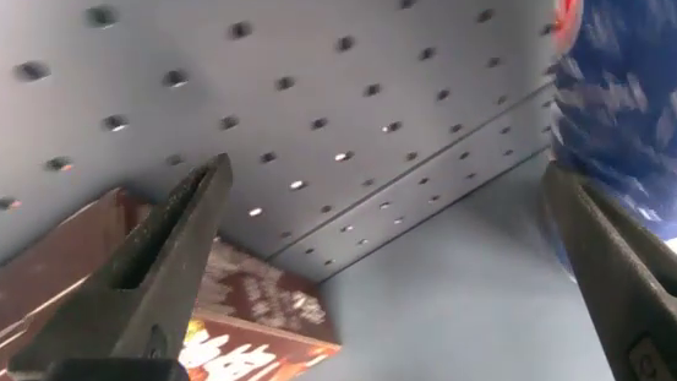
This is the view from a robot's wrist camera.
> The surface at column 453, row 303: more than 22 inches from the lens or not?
nope
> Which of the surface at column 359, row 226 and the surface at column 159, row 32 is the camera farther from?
Given the surface at column 359, row 226 and the surface at column 159, row 32, the farther one from the lens is the surface at column 359, row 226.
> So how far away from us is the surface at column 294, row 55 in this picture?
The distance from the camera to the surface at column 294, row 55 is 5.2 inches.
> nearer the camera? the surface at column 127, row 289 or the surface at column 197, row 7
Of the surface at column 127, row 289 and the surface at column 197, row 7, the lower depth value goes to the surface at column 127, row 289.
